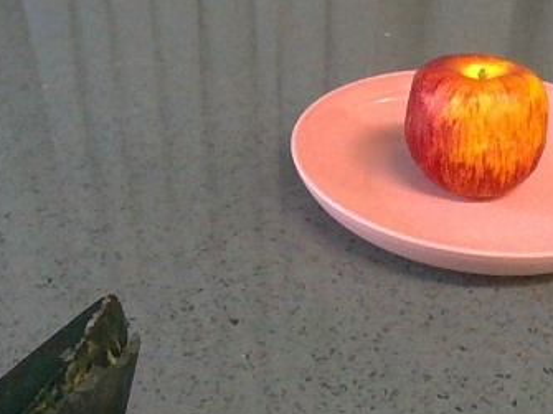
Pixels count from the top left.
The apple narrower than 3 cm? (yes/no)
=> No.
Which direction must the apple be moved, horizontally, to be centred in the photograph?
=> Left.
